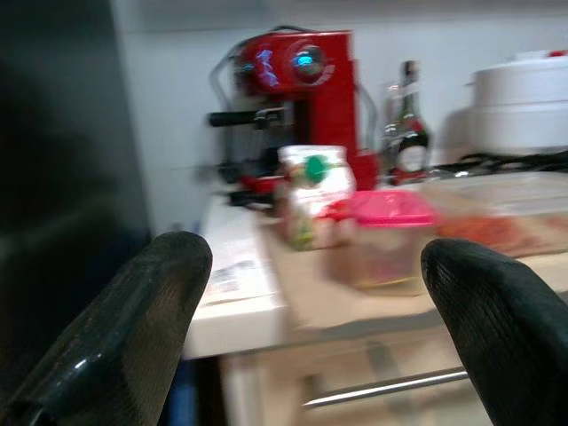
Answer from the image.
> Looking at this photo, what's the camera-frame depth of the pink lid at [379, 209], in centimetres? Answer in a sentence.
The camera is separated from the pink lid at [379, 209] by 29.8 centimetres.
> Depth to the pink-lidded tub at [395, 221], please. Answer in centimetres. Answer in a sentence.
The distance from the camera to the pink-lidded tub at [395, 221] is 28.1 centimetres.
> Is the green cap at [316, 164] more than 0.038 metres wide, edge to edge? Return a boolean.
False
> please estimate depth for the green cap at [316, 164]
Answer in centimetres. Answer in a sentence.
The estimated depth of the green cap at [316, 164] from the camera is 38.9 centimetres.
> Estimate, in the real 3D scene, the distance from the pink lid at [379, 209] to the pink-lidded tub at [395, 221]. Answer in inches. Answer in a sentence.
distance from the pink lid at [379, 209] to the pink-lidded tub at [395, 221] is roughly 0.9 inches
